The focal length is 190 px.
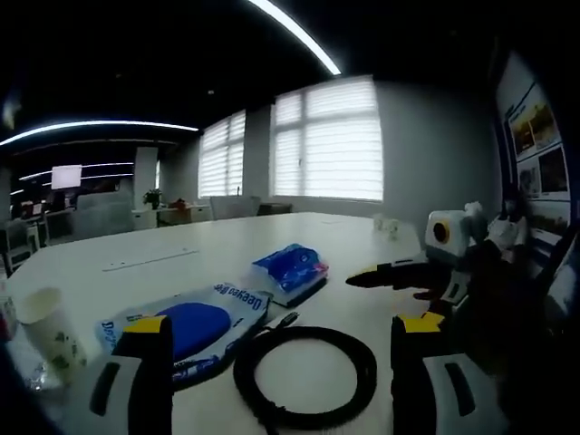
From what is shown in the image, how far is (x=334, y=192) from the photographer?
7.124 ft

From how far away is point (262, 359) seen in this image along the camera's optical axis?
16.4 centimetres

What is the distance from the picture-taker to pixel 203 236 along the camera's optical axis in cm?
69.4

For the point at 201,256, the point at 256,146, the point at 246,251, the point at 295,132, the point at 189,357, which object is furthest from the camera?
the point at 256,146

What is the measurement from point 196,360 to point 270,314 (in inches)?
5.27

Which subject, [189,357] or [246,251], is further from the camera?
[246,251]

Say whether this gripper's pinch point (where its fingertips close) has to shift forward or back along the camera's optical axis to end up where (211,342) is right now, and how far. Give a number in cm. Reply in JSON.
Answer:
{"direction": "forward", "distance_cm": 4.0}

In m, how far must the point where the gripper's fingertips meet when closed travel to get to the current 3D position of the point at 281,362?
0.095

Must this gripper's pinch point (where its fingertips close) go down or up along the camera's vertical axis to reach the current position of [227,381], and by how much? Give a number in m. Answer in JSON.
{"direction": "down", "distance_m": 0.087}

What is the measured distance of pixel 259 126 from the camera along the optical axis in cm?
286.3

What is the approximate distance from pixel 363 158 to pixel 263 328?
211.8 cm

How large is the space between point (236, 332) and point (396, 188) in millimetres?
1967

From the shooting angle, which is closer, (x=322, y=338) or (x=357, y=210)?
(x=322, y=338)

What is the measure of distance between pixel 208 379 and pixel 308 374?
9.5 centimetres

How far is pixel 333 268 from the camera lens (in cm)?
47.7

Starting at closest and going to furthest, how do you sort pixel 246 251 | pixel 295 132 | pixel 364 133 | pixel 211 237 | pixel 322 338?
pixel 322 338
pixel 246 251
pixel 211 237
pixel 364 133
pixel 295 132

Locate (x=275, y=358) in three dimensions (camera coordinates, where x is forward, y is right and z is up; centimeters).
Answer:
(16.8, -1.3, -13.6)

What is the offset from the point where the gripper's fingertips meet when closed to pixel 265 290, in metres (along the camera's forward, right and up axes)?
(0.193, -0.035, -0.056)

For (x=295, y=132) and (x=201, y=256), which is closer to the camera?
(x=201, y=256)

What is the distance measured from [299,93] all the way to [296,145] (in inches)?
34.94

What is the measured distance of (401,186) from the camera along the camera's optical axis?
1.646 meters

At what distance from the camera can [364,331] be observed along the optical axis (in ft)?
0.719

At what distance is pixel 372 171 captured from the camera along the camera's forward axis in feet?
6.127

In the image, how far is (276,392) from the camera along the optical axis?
0.397 feet

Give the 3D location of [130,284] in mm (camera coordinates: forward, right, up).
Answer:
(249, -286, -101)

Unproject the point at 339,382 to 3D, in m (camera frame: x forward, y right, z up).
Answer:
(0.134, 0.049, -0.147)

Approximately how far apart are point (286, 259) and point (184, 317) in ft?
0.716
